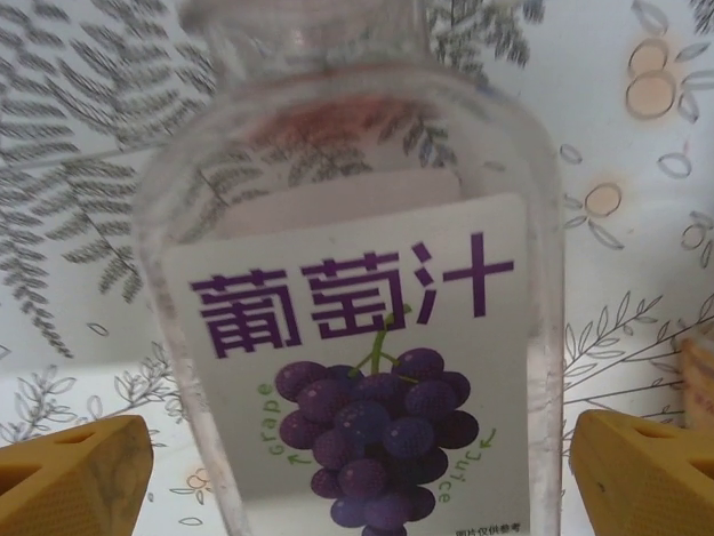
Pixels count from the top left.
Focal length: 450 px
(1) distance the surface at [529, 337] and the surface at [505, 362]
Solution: About 0.6 centimeters.
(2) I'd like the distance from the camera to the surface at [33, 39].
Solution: Around 8.9 centimeters.
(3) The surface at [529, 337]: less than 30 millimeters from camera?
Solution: No.
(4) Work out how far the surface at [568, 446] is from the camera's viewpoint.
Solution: It's about 13.3 centimeters away.
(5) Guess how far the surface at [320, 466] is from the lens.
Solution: 7.8 centimeters from the camera.
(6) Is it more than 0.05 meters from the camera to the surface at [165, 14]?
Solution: Yes.
